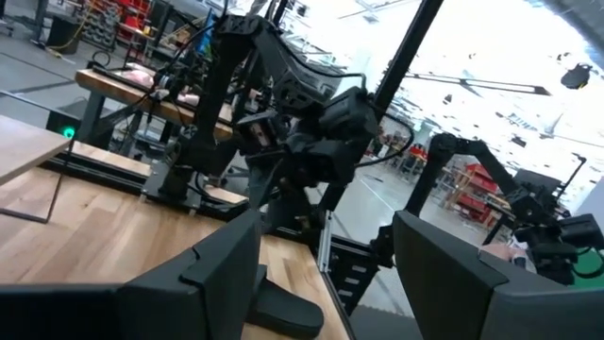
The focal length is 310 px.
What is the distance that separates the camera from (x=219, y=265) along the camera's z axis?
2.64 inches

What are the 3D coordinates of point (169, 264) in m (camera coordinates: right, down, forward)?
(-0.030, 0.020, 0.067)

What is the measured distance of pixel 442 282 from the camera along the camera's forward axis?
73mm

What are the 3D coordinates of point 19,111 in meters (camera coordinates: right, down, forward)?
(-2.490, -0.530, 2.650)

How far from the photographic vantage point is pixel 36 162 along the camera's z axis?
1.211 feet

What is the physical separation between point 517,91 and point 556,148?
3.287ft

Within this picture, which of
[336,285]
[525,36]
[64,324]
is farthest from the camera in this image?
[525,36]

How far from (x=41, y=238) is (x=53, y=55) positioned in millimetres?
5952

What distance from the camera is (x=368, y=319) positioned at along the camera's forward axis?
222.0 cm

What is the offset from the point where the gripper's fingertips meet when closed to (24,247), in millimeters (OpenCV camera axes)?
(-400, 86, 312)

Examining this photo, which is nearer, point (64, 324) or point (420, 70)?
point (64, 324)

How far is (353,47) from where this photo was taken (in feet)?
16.034

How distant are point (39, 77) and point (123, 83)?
10.240 feet

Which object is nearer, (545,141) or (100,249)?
(100,249)

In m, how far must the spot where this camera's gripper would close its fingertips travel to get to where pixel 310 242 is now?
0.727

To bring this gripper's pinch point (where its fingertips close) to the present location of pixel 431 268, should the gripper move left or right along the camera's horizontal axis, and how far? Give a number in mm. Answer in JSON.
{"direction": "right", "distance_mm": 22}

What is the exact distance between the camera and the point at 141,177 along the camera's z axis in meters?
0.714

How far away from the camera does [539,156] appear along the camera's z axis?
14.787ft

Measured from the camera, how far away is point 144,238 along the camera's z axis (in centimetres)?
55.4

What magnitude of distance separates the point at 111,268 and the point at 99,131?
1648 millimetres

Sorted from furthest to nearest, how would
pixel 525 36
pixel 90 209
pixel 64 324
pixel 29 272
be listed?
pixel 525 36 → pixel 90 209 → pixel 29 272 → pixel 64 324

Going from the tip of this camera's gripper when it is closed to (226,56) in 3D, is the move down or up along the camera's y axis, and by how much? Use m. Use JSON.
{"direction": "up", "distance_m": 0.248}

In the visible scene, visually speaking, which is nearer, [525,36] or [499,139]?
[525,36]

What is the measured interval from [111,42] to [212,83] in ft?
15.442

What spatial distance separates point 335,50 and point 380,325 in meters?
4.109

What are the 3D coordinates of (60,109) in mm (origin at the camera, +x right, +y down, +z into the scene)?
(-1523, -398, 1896)

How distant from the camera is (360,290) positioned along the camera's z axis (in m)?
0.904
